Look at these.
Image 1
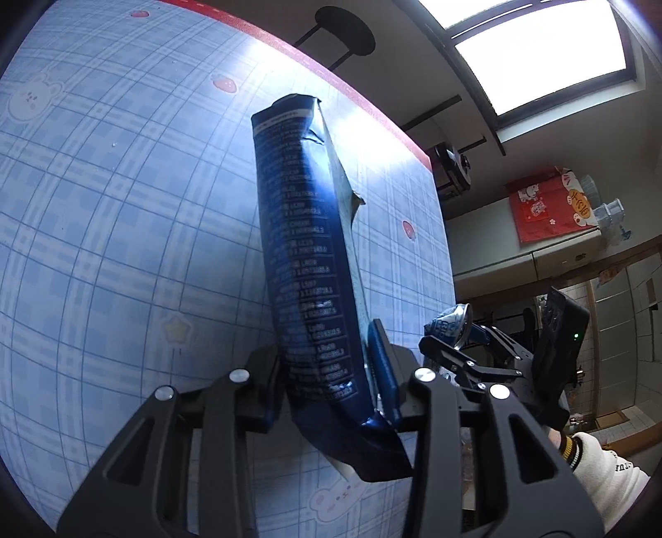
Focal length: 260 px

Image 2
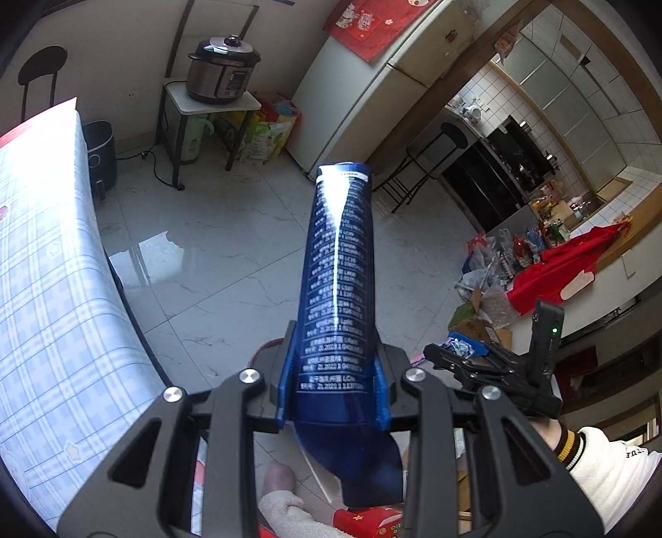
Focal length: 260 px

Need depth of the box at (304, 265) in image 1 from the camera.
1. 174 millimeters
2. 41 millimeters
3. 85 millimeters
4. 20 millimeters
3
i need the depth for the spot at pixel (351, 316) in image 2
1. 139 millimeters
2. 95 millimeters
2
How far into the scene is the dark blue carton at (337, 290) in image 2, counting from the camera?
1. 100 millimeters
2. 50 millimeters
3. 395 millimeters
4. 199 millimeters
1
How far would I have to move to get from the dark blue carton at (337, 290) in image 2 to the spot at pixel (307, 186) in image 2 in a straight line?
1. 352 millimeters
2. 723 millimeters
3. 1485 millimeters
3
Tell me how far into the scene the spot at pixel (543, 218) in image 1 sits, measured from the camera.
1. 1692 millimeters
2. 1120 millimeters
2
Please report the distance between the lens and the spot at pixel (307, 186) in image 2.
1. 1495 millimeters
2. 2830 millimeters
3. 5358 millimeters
1
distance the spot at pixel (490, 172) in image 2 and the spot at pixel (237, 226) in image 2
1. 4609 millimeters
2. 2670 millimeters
2
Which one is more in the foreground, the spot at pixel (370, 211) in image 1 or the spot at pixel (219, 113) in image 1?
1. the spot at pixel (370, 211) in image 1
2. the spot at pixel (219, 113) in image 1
2
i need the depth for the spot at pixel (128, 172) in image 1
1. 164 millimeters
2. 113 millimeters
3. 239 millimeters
2
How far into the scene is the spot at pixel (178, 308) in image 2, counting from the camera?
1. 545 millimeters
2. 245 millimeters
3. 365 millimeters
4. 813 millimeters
4
